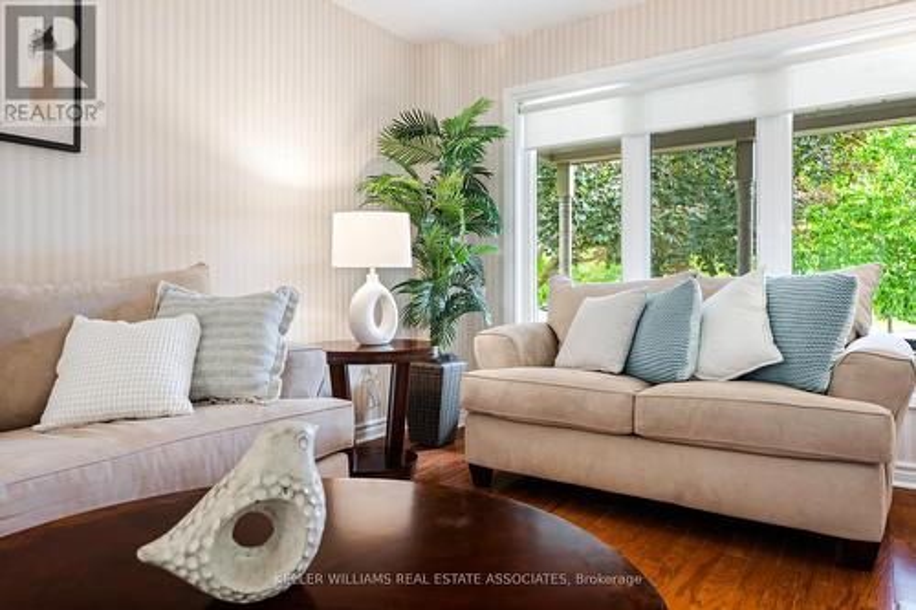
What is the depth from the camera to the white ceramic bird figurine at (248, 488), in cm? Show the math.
Edge pixels: (166, 571), (316, 427)
Actual size parallel to the image plane ≈ 27.6 cm
Apparent size = √((316 − 166)² + (571 − 427)²) = 208 px
Focal length ≈ 610 px
Distance from the camera = focal length × actual size ÷ apparent size = 610 × 27.6 ÷ 208 = 80.9 cm
